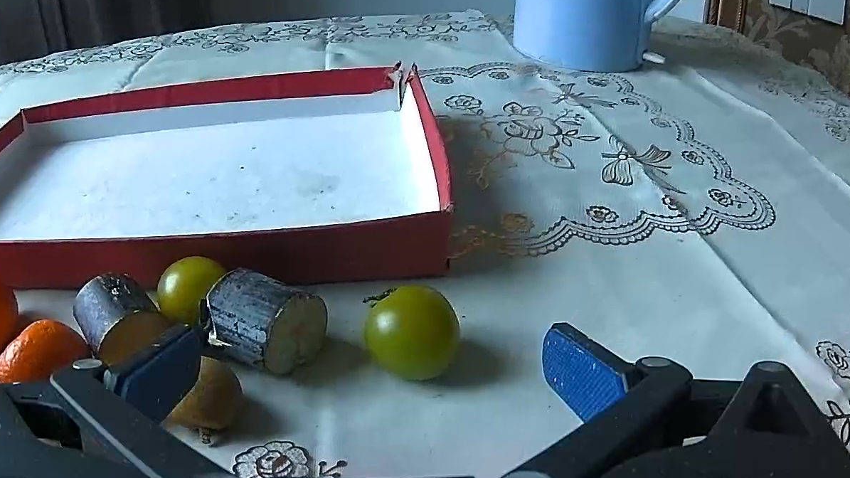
Would shifting the green tomato at (410, 327) to the left, in the camera's view, reduce its clearance from the blue kettle?
Answer:
no
To reach the blue kettle starting at the green tomato at (410, 327), which would be the wrong way to move in the image, right or left?
Answer:
left
If someone assumed the green tomato at (410, 327) was exactly as large as the blue kettle, would they underestimate or overestimate the size of the green tomato at (410, 327)?
Answer:
overestimate
Is a small cleared corner of the counter enough for the blue kettle if it's enough for the green tomato at (410, 327)?
Answer:
no
